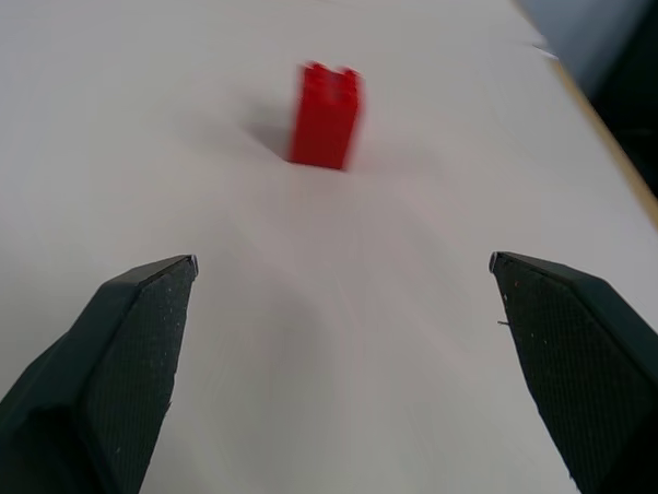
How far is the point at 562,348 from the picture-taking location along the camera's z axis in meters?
0.074

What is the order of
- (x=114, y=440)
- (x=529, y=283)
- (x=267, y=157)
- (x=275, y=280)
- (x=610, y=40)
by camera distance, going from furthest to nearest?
(x=610, y=40), (x=267, y=157), (x=275, y=280), (x=529, y=283), (x=114, y=440)

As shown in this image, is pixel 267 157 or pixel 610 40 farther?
pixel 610 40

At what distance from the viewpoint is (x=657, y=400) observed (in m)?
0.057

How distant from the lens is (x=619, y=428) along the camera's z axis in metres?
0.062

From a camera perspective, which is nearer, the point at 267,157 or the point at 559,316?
the point at 559,316

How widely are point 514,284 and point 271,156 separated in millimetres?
155

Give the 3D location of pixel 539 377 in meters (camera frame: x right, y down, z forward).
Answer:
(0.040, 0.025, 0.082)

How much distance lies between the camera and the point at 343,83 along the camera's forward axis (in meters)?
0.208

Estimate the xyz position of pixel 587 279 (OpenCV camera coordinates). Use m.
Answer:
(0.045, 0.006, 0.075)

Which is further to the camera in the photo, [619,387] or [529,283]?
[529,283]

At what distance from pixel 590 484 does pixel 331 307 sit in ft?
0.340

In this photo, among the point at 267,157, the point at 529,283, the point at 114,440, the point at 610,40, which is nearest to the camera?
the point at 114,440

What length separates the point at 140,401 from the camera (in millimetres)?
71

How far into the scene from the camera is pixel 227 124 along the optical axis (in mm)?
231

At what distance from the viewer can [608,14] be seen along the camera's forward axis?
0.878m

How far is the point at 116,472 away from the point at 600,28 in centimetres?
112.8

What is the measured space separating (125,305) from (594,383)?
2.95 inches

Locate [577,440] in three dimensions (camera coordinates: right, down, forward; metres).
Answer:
(0.041, 0.032, 0.071)

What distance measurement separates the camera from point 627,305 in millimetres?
69

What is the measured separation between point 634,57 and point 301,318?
3.259 feet

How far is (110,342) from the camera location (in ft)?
0.203

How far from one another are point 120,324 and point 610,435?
0.247 ft
